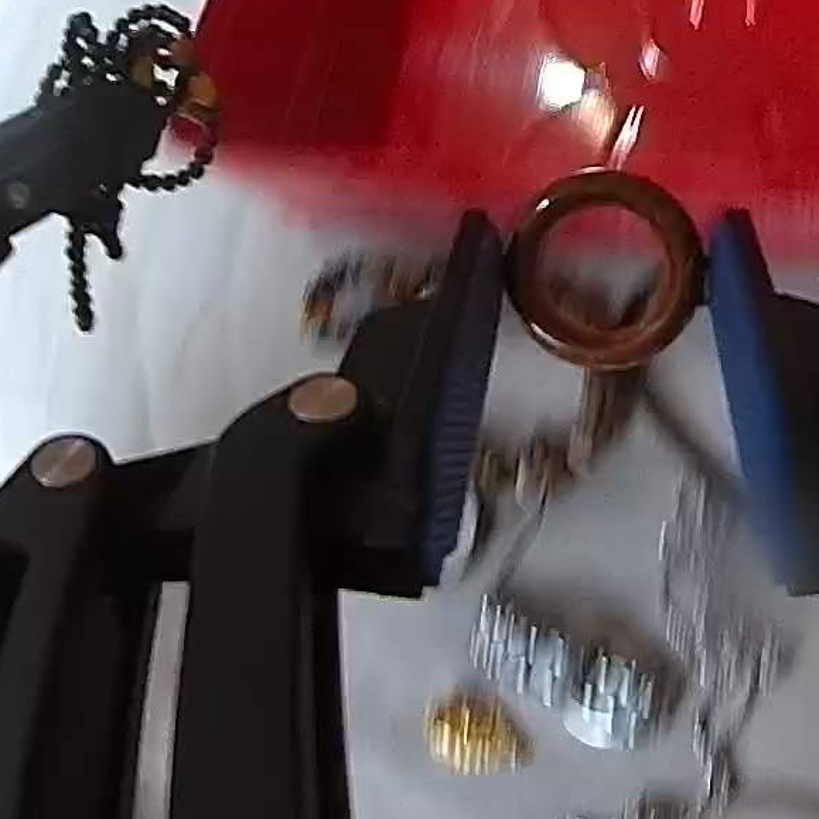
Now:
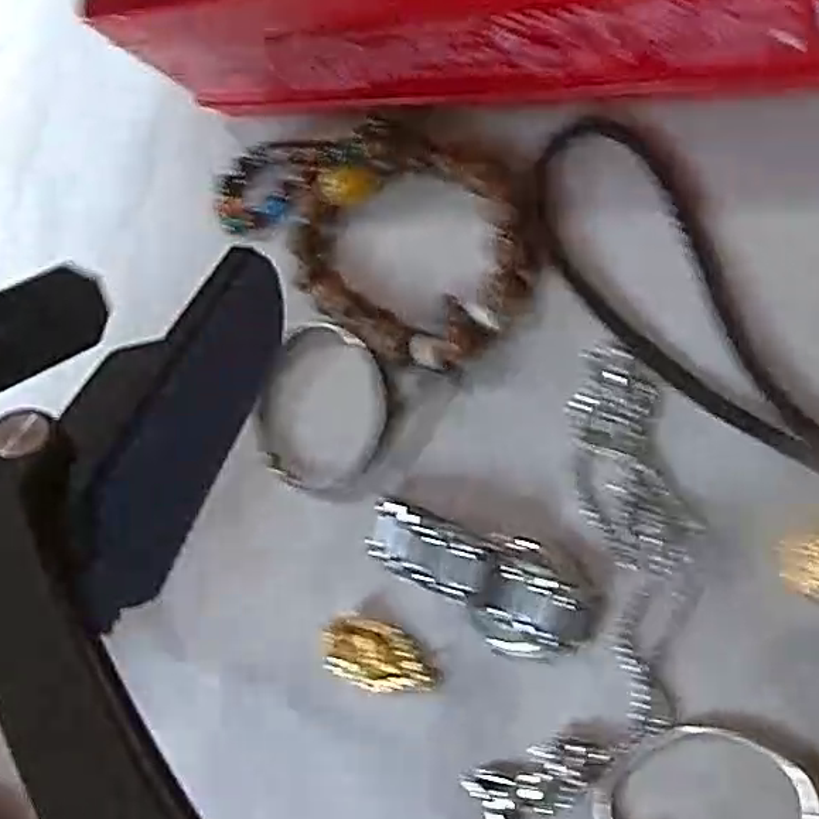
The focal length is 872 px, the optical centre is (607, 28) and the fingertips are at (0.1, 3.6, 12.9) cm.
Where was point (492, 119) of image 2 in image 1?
[579, 261]
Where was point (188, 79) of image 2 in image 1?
[268, 182]
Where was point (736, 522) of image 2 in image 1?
[799, 630]
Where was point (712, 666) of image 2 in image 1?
[773, 746]
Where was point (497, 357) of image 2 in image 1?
[587, 481]
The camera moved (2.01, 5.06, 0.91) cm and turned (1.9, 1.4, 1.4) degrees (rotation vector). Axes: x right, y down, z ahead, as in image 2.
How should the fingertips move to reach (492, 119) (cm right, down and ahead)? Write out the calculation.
Match in image 1: (579, 261)
Lens distortion: small
Corrected for the turn = (579, 261) rotated by (-1.9, -1.4, -1.4) degrees = (563, 293)
Parallax in y = 293 - 119 = 174 px
Pixels from centre = 293 - 28 = 265 px
Depth = (focal length * move down - pixels from centre * move ahead) / parallax = (872 * 5.06 - 265 * 0.91) / 174 = (4412.32 - 241.15) / 174 = 4171.17 / 174 = 24.0 cm
Right of the camera = (x - centre x) * depth / focal length = (492 - 607) * 24.0 / 872 = -3.2 cm
Down from the camera = (y - centre y) * depth / focal length = (119 - 28) * 24.0 / 872 = 2.5 cm
Offset = (right, down, depth) - fingertips = (-3.2, 2.5, 24.0) - (0.1, 3.6, 12.9) = (-3.3, -1.1, 11.1) cm
Would closing now pinch that exact spot? no
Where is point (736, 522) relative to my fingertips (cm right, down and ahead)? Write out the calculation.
Match in image 1: (799, 630)
Lens distortion: too large to triangulate
Depth by eye: about 16.4 cm
Right of the camera: about 2.8 cm
Down from the camera: about 10.6 cm
Offset = (right, down, depth) - fingertips = (2.8, 10.6, 16.4) - (0.1, 3.6, 12.9) = (2.7, 7.0, 3.5) cm
Would closing now pinch that exact spot? no
